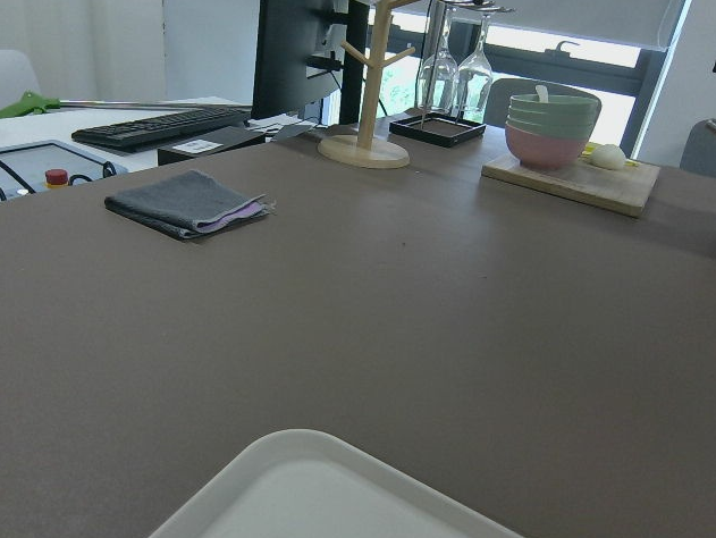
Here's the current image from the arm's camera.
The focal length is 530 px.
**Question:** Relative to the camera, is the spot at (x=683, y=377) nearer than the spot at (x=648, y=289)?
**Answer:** yes

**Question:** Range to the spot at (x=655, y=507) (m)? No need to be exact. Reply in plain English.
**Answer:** The estimated depth of the spot at (x=655, y=507) from the camera is 0.28 metres.

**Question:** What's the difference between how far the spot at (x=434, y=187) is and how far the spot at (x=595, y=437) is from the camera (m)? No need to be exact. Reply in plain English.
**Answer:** How much farther the spot at (x=434, y=187) is than the spot at (x=595, y=437) from the camera: 0.42 metres.

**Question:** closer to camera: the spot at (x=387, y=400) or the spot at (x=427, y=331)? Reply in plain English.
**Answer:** Between the spot at (x=387, y=400) and the spot at (x=427, y=331), the one closer to the camera is the spot at (x=387, y=400).

